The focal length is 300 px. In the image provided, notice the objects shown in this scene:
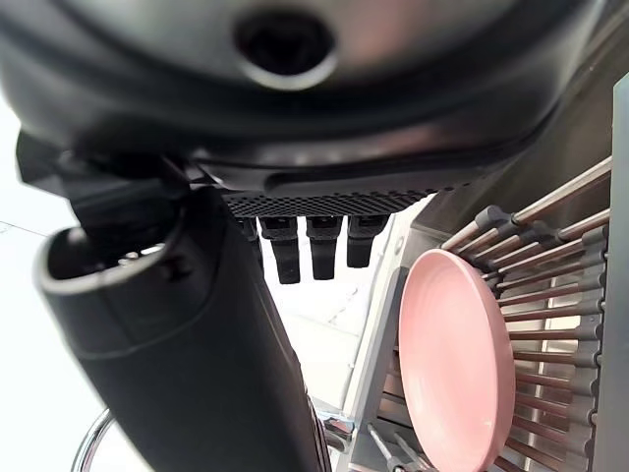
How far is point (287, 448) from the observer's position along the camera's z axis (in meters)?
0.071

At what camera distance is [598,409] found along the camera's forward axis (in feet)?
0.512

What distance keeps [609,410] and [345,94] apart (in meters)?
0.200

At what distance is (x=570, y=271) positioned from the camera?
21.7cm

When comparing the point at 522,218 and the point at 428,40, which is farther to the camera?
the point at 522,218

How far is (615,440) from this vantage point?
0.133m

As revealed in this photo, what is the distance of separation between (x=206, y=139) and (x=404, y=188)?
0.043 metres

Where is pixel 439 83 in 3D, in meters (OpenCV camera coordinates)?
(0.019, -0.024, 0.044)

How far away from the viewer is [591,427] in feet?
0.525

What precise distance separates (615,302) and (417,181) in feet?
0.543

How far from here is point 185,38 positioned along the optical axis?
1.50 inches

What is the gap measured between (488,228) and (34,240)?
777 millimetres

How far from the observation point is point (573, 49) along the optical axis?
44 millimetres

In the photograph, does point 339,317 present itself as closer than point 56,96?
No

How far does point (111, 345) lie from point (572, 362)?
0.247 meters

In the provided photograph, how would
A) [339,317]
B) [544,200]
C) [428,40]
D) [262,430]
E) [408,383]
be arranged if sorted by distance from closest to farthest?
[428,40], [262,430], [544,200], [408,383], [339,317]

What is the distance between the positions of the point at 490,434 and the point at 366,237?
17.1 cm

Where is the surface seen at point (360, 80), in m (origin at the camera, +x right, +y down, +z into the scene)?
(0.007, -0.024, 0.043)

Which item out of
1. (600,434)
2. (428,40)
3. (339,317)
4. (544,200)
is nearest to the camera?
(428,40)

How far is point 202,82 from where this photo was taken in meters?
0.043

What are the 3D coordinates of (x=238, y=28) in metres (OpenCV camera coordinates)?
(-0.009, -0.028, 0.038)

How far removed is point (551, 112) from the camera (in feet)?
0.173

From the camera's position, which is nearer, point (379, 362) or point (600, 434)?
point (600, 434)
